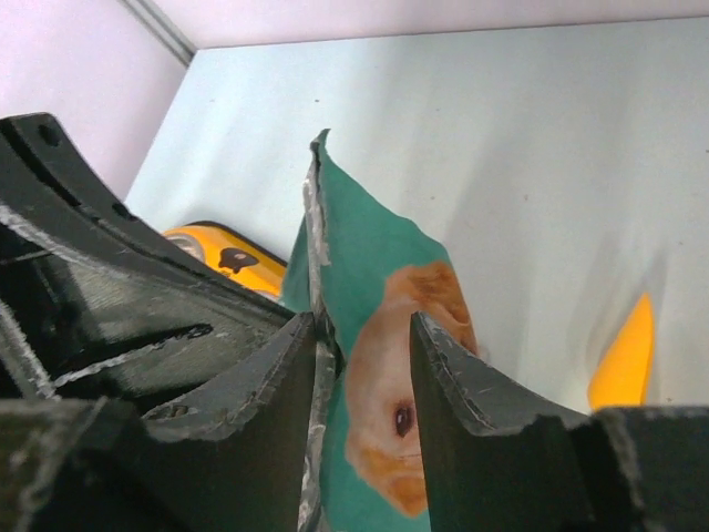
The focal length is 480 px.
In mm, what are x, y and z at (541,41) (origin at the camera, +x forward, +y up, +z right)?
(578, 276, 230)

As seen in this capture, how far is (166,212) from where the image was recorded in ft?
2.425

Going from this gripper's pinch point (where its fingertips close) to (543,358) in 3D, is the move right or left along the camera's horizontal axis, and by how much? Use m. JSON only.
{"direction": "right", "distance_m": 0.176}

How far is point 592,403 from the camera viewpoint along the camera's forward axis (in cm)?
38.5

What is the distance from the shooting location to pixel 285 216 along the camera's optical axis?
2.099 feet

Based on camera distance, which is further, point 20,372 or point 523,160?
point 523,160

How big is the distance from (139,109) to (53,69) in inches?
5.88

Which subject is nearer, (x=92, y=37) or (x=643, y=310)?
(x=643, y=310)

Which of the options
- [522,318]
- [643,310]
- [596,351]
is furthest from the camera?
[522,318]

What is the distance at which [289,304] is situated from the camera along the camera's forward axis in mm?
169

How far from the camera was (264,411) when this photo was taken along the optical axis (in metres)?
0.076

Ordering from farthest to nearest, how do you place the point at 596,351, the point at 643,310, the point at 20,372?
the point at 596,351, the point at 643,310, the point at 20,372

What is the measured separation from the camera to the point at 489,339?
1.550 ft

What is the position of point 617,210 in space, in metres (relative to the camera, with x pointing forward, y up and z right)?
(0.468, 0.056, 0.263)

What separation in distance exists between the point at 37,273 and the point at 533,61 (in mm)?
587

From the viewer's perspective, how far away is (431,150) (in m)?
0.584

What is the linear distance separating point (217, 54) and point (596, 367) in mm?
774

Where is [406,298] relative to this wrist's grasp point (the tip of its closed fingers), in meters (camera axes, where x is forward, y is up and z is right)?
(0.034, 0.005, 0.017)

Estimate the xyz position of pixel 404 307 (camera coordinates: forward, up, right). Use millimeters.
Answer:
(182, -16, 19)

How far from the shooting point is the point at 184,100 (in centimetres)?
82.8

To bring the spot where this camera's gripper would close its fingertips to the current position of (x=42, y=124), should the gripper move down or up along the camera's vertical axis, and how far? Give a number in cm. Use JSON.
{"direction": "up", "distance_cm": 6.3}

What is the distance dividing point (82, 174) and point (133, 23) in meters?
0.804

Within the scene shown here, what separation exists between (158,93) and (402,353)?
2.826ft

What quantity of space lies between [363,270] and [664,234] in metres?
0.397

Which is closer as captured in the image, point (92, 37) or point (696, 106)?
point (696, 106)

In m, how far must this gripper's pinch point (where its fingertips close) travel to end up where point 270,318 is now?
0.030

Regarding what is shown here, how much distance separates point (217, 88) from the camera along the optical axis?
806 millimetres
